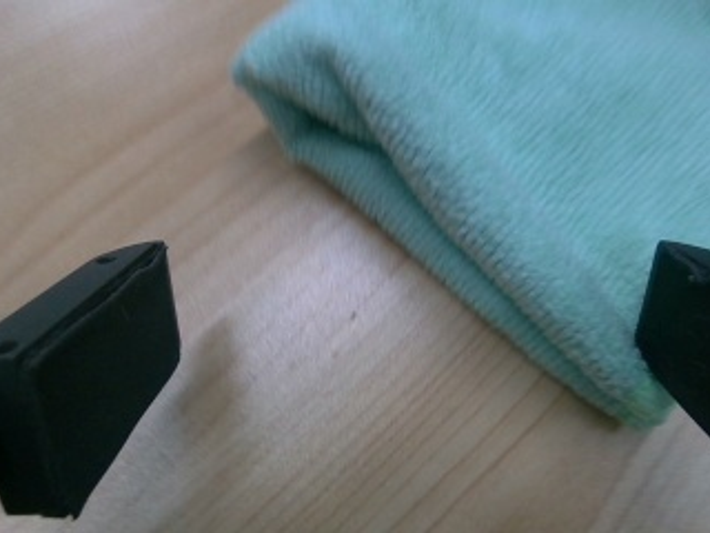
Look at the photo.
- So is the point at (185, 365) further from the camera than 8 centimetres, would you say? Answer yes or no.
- yes
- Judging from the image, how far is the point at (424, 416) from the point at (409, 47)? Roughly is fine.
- 8 centimetres
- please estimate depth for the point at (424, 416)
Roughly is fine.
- 10 centimetres
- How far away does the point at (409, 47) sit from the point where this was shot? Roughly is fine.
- 10 centimetres
